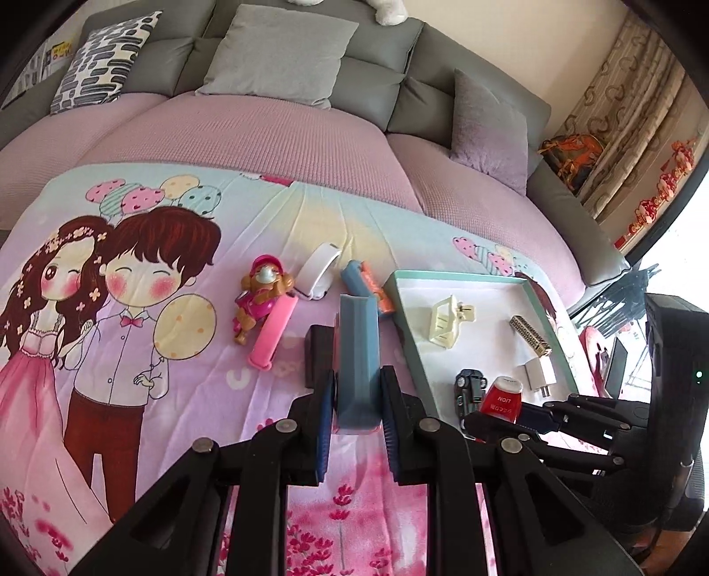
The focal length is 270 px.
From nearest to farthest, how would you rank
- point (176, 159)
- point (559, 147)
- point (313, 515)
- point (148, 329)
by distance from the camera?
point (313, 515) < point (148, 329) < point (176, 159) < point (559, 147)

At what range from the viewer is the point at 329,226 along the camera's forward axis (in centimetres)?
34.3

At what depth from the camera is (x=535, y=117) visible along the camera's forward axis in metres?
0.84

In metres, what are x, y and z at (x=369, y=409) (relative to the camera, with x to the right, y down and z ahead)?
(0.006, 0.041, 0.103)

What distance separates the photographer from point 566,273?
0.70 m

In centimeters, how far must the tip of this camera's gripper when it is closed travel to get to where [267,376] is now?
11.5

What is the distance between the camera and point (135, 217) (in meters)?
0.24

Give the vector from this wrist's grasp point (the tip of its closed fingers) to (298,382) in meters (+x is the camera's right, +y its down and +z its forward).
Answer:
(-0.047, 0.032, 0.094)

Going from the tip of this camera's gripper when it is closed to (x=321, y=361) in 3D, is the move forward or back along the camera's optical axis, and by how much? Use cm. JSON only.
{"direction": "forward", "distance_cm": 8.8}

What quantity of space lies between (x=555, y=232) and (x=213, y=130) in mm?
1123

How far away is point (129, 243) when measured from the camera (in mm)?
217

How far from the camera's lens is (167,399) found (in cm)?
17.0

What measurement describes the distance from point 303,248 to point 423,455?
10.78 inches

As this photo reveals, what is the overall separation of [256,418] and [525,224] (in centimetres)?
84.2

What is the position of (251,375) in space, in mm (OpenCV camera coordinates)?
(-86, 59, 211)

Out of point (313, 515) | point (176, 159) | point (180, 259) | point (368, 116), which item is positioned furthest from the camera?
point (368, 116)

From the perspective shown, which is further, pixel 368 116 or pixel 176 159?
pixel 368 116

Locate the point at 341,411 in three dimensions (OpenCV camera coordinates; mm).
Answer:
(-5, 42, 102)

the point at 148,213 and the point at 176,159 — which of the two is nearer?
the point at 148,213

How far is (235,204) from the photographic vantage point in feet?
1.01

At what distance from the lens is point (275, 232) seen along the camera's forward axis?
0.30 m

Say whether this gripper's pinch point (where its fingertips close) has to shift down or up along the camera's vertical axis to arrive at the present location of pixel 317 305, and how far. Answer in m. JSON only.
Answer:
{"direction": "up", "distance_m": 0.034}

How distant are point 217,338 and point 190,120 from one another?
1.735 ft

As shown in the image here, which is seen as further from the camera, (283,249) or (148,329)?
(283,249)

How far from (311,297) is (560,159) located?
155.3cm

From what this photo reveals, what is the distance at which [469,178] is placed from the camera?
2.280 ft

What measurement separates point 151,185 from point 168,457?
33.7 cm
